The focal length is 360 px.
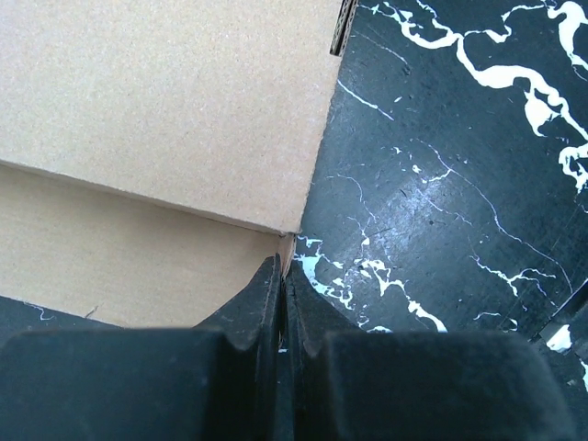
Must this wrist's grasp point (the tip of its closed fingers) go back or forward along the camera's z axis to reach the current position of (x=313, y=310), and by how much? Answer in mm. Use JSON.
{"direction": "back", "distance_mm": 59}

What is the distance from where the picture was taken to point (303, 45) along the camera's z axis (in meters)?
0.117

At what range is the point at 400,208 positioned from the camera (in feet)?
0.593

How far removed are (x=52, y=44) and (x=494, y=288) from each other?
0.214m

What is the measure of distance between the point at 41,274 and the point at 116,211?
47mm

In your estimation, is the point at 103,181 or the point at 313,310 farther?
the point at 103,181

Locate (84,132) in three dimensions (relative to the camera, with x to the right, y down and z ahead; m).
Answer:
(-0.066, -0.029, 0.116)

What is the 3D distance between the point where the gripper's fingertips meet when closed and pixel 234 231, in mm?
37

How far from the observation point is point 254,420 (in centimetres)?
6.5

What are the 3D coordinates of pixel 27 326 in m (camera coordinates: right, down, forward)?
(-0.130, 0.052, 0.178)

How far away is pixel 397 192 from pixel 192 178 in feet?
0.352

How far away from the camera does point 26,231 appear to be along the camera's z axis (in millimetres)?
170

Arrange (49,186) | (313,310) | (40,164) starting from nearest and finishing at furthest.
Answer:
(313,310)
(40,164)
(49,186)

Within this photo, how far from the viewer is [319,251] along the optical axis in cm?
18.0

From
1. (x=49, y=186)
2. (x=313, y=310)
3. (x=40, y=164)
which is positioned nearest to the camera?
(x=313, y=310)

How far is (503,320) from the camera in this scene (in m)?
0.182

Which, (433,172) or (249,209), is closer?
(249,209)

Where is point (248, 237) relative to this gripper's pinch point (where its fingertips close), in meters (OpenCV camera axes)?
(-0.017, -0.012, 0.023)

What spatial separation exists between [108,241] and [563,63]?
24.4 centimetres

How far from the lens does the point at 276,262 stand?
0.450ft

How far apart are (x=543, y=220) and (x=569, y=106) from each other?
60 millimetres

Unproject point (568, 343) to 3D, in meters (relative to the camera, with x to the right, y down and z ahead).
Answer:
(0.146, 0.063, 0.185)

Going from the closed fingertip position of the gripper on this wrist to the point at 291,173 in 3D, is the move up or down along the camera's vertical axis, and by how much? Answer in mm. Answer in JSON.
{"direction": "up", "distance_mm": 35}

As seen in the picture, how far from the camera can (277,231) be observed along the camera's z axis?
4.83 inches

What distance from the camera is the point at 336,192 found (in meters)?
0.180

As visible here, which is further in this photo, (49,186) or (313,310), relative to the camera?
(49,186)
